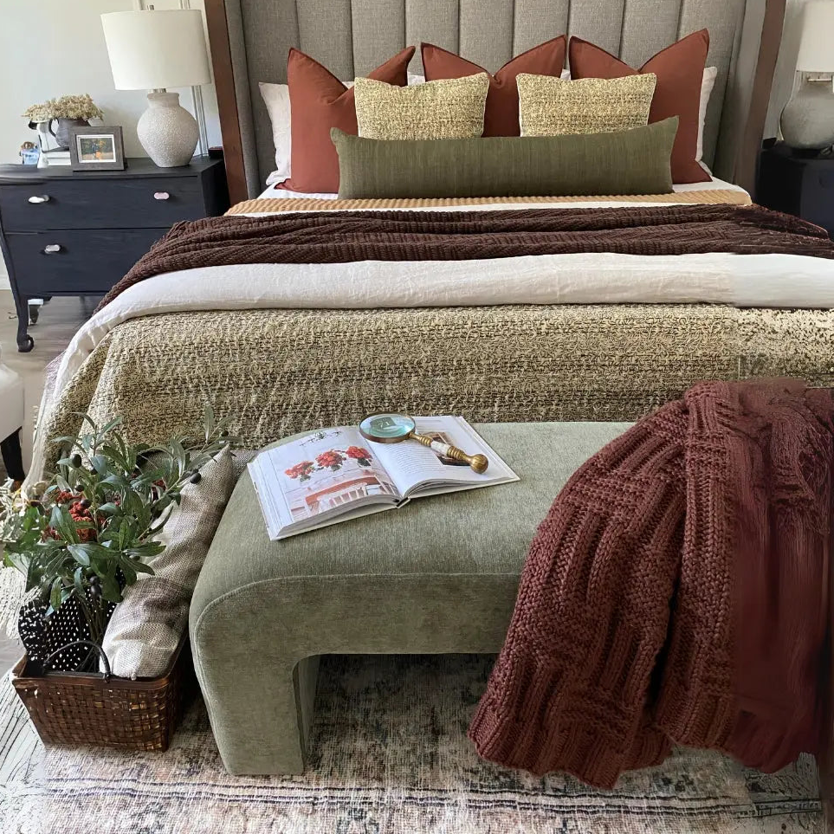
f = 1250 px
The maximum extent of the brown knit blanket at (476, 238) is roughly 2.02 m.
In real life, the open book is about 0.54 m long.
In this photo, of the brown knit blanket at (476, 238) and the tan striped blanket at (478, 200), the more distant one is the tan striped blanket.
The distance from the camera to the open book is 2.81 m.
